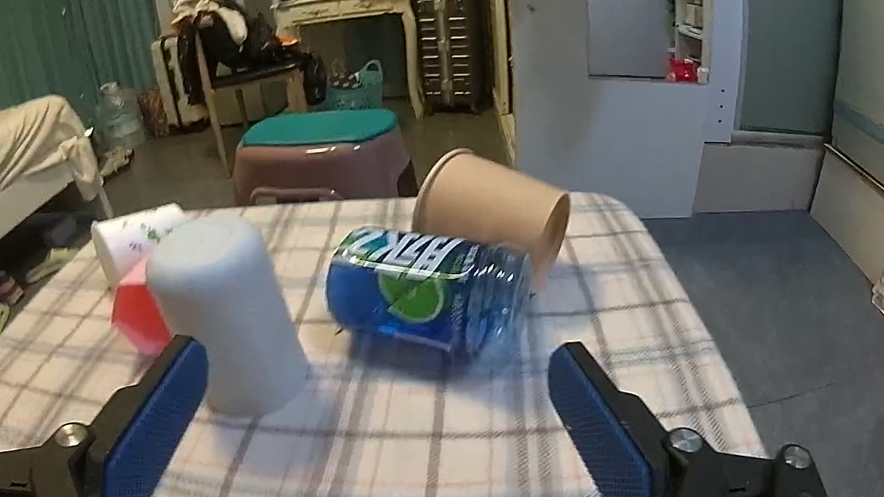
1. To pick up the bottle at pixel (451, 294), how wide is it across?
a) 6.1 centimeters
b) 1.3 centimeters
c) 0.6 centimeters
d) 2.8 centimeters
a) 6.1 centimeters
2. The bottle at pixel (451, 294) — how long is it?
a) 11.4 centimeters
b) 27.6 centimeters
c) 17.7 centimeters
a) 11.4 centimeters
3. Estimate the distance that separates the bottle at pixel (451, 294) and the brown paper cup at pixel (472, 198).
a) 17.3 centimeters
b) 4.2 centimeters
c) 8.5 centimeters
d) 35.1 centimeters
c) 8.5 centimeters
